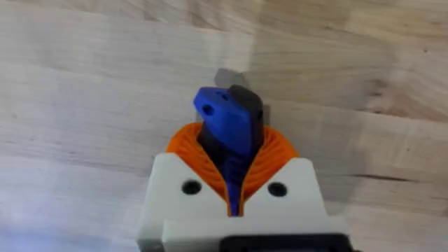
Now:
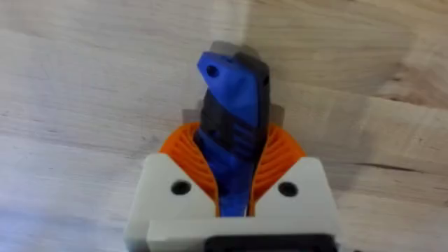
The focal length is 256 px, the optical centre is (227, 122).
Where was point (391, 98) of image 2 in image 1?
[375, 111]
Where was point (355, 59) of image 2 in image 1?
[337, 78]
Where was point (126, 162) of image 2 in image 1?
[137, 180]
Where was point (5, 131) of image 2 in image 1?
[31, 154]
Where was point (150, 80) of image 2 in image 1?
[158, 103]
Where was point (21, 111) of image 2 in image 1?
[46, 136]
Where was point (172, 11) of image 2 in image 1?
[176, 45]
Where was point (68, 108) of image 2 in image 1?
[87, 132]
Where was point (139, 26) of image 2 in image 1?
[148, 59]
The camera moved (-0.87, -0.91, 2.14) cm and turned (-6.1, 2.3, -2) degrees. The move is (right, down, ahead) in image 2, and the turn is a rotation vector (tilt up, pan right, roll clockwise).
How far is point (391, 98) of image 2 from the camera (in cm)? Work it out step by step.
Same point in image 1: (375, 111)
Lens distortion: small
With the camera's turn undone = (375, 111) rotated by (6.1, -2.3, 2) degrees = (364, 89)
Disparity in x = 364 - 391 = -27 px
Pixels from centre = 364 - 227 = 137 px
Depth = (focal length * move right - pixels from centre * move ahead) / disparity = (256 * (-0.87) - 137 * 2.14) / (-27) = (-222.72 - 293.18) / (-27) = -515.9 / (-27) = 19.1 cm
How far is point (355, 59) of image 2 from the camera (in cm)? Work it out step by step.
Same point in image 1: (337, 78)
Lens distortion: small
With the camera's turn undone = (337, 78) rotated by (6.1, -2.3, 2) degrees = (329, 54)
Disparity in x = 329 - 355 = -26 px
Pixels from centre = 329 - 227 = 102 px
Depth = (focal length * move right - pixels from centre * move ahead) / disparity = (256 * (-0.87) - 102 * 2.14) / (-26) = (-222.72 - 218.28) / (-26) = -441 / (-26) = 17.0 cm
